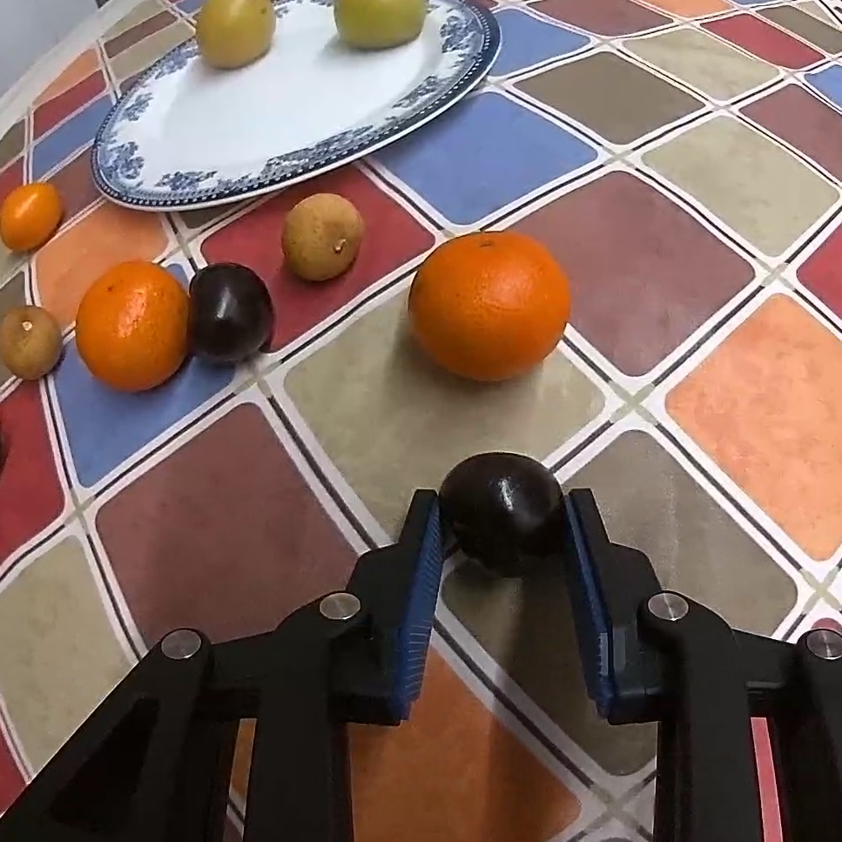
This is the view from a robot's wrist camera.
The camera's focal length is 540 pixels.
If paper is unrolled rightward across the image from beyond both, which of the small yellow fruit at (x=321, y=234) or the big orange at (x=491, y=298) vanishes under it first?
the small yellow fruit
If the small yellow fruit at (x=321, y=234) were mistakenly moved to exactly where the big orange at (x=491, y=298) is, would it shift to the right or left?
right
